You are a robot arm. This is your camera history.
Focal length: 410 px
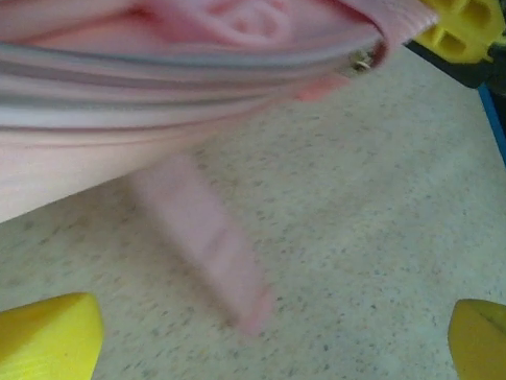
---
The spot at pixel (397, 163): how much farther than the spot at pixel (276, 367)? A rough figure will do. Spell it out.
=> Four inches.
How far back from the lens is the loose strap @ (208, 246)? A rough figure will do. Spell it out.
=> Eight inches.
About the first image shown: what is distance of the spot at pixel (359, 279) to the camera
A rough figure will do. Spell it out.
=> Eleven inches.
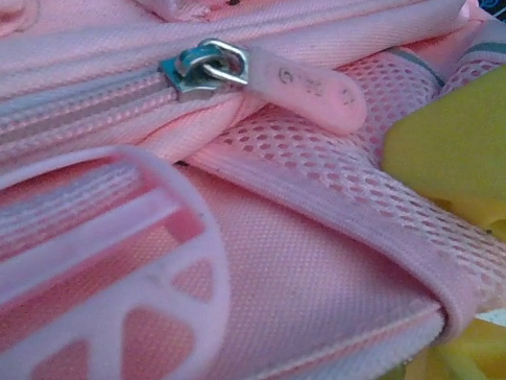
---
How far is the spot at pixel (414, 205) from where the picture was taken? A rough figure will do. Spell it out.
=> Three inches.
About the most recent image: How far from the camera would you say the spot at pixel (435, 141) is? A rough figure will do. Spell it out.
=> Three inches.
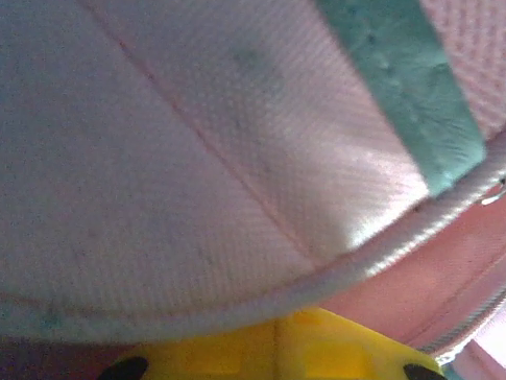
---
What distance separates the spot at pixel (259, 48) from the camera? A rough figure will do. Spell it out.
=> Two inches.
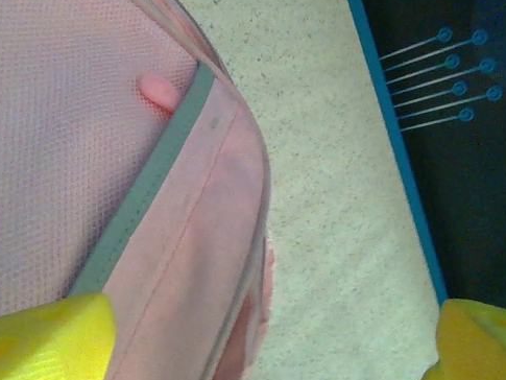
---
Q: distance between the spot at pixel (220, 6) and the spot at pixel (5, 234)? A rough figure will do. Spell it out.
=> Twelve inches.
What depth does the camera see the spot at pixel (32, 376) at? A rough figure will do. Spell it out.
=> Three inches.
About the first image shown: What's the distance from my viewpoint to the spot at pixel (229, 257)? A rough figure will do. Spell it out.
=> Eight inches.
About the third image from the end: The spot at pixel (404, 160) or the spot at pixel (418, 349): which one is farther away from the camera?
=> The spot at pixel (404, 160).
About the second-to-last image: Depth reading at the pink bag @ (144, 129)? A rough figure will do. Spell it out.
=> Two inches.
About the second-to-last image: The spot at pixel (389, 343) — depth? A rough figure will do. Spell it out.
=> Three inches.
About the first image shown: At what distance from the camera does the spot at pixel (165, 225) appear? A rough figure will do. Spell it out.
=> Eight inches.
